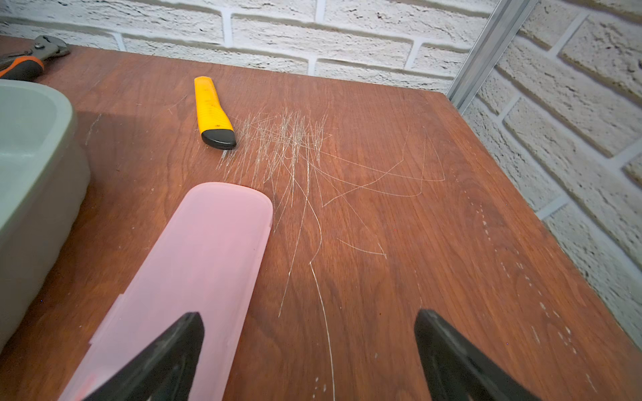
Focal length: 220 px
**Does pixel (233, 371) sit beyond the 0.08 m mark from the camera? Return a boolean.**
true

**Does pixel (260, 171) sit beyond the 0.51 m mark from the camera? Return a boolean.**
false

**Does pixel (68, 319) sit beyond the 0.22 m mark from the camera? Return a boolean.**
false

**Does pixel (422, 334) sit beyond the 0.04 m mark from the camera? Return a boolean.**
true

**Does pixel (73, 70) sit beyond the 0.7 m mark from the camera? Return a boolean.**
false

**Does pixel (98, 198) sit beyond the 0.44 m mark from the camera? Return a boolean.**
false

